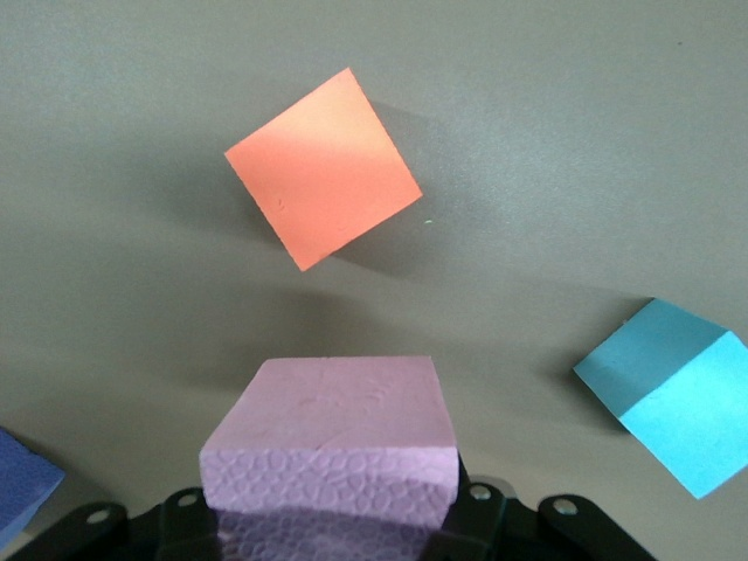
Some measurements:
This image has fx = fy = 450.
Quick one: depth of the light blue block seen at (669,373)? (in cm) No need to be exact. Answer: 20
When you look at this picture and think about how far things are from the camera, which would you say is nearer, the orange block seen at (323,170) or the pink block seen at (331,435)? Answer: pink block
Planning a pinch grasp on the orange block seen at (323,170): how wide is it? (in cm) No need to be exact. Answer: 6
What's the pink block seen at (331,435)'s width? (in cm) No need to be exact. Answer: 6
